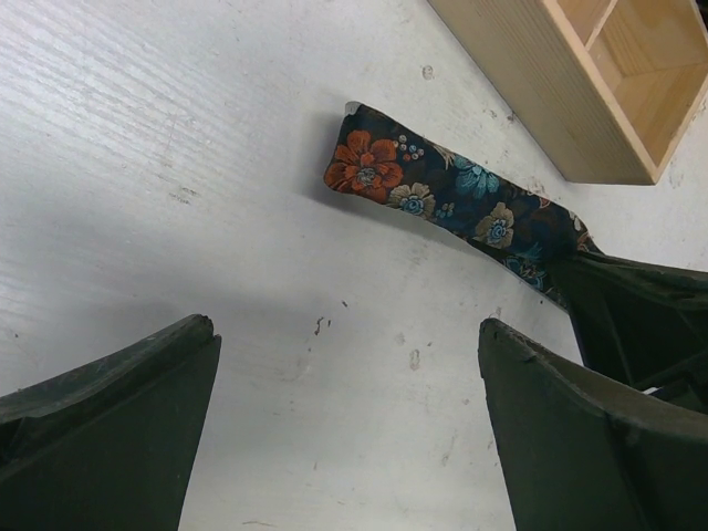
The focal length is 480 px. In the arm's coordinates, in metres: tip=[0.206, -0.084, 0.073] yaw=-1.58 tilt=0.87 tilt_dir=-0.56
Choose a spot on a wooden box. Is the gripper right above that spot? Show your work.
Wooden box: at (596, 110)
Spot straight below the gripper: (268, 286)
Error right in the picture ≈ 0.145 m
Error up in the picture ≈ 0.079 m
Picture right, in the arm's axes = (cos(yaw), sin(yaw)) = (cos(-1.58), sin(-1.58)) = (-0.009, -1.000)
Picture up, in the arm's axes = (-sin(yaw), cos(yaw)) = (1.000, -0.009)
Move = error right × picture right + error up × picture up = 0.145 × (-0.009, -1.000) + 0.079 × (1.000, -0.009) = (0.078, -0.146) m
New position = tip + move = (0.206, -0.084) + (0.078, -0.146) = (0.284, -0.230) m
Length of the move = √(0.078² + (-0.146)²) = 0.166 m
Lined up (within 0.02 m)? 0.166 ≥ 0.02, so no
